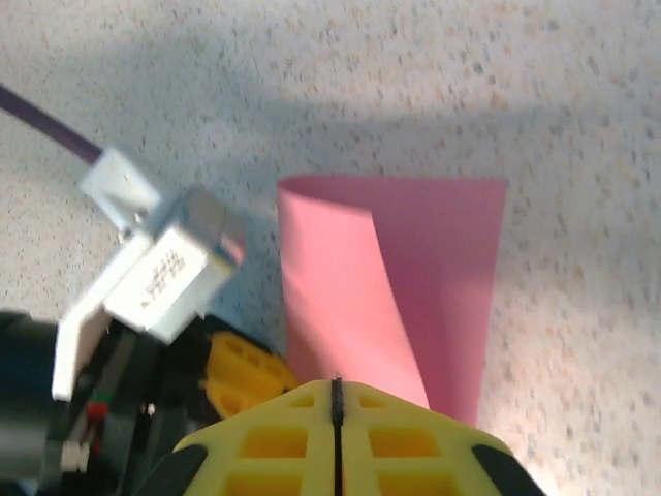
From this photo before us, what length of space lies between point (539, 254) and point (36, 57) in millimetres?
454

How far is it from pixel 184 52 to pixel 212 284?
0.668ft

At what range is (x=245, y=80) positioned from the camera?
0.229m

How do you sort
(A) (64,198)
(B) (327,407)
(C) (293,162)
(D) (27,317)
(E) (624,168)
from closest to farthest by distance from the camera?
(B) (327,407) → (E) (624,168) → (D) (27,317) → (C) (293,162) → (A) (64,198)

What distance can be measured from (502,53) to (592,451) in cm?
15.0

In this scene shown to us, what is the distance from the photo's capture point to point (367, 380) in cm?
18.3

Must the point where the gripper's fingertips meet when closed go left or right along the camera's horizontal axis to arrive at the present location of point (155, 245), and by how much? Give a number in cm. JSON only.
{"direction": "left", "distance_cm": 5.2}

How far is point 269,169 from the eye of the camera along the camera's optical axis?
0.218 metres

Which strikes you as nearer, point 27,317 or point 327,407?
point 327,407

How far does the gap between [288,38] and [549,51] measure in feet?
0.422

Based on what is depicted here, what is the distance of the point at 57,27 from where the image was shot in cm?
35.1

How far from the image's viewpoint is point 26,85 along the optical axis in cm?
38.1

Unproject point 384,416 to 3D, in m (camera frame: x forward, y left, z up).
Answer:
(0.072, -0.009, -0.029)

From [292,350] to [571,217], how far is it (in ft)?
0.448

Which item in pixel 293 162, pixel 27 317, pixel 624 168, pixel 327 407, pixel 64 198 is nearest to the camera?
pixel 327 407

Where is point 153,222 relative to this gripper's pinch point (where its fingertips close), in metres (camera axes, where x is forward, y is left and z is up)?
(0.029, 0.055, 0.044)

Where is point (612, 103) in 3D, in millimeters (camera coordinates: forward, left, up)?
(138, -97, 51)

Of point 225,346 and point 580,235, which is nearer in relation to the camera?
point 580,235

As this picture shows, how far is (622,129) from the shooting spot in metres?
0.136

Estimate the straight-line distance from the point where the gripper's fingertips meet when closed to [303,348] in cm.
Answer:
10.9

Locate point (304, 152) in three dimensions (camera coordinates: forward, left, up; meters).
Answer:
(0.206, 0.014, 0.051)

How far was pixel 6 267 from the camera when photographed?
39.5 centimetres

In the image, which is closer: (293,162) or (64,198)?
(293,162)

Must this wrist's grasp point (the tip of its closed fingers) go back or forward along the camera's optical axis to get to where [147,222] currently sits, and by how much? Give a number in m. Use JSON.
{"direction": "forward", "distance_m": 0.029}

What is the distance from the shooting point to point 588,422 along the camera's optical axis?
139 mm

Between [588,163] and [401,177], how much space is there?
0.070 m

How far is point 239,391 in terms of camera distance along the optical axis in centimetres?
16.5
